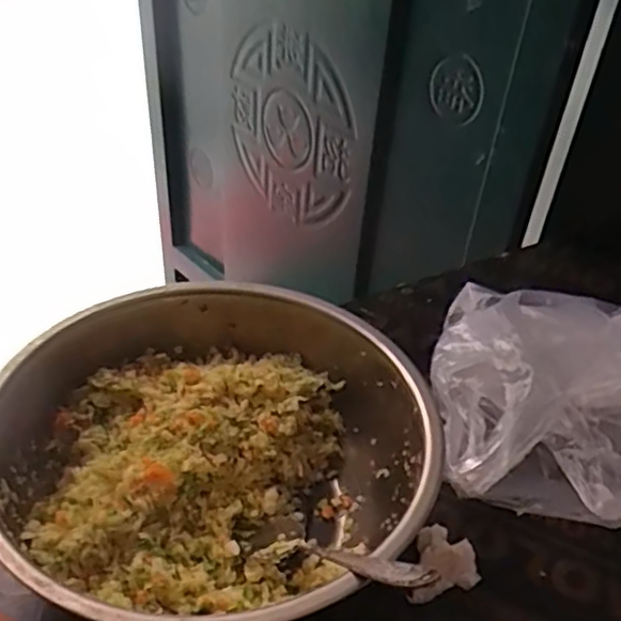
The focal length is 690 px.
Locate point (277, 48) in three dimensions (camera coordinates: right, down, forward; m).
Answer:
(-0.041, -0.308, 0.860)

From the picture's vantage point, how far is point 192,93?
1044 mm

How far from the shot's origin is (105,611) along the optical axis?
0.273 m

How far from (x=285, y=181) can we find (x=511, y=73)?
1.237 feet

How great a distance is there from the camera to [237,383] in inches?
17.00

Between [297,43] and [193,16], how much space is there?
26.7cm

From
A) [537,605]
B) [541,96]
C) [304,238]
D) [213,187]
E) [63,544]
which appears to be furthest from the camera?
[213,187]

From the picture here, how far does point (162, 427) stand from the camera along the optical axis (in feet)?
1.325

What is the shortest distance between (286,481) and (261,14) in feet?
2.119

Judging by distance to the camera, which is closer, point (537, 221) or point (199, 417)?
point (199, 417)

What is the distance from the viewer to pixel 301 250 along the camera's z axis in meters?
0.994

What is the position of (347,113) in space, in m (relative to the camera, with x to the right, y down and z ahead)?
(0.041, -0.222, 0.823)

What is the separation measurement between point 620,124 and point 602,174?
2.16 inches

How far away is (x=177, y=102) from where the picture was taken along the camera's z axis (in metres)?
1.134

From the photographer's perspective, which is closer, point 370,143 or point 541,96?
point 541,96

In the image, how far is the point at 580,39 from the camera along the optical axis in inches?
23.56

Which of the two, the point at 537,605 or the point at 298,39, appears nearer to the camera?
the point at 537,605

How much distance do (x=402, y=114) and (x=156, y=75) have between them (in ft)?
1.601

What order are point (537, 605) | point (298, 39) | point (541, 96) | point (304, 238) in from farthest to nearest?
point (304, 238), point (298, 39), point (541, 96), point (537, 605)

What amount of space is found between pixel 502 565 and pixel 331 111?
1.974 ft

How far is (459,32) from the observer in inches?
27.23

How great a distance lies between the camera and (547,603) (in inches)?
15.14

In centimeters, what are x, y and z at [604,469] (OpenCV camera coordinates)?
(18.5, 10.2, 43.7)
